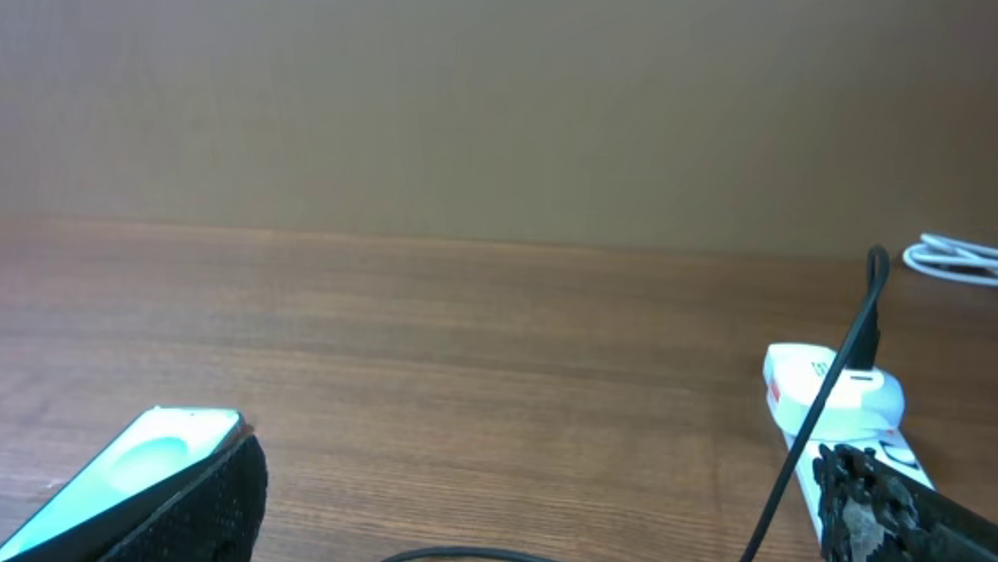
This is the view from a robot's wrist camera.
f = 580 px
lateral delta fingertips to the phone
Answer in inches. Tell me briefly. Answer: Just about 9.0 inches left.
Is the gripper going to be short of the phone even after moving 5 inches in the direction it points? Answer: Yep.
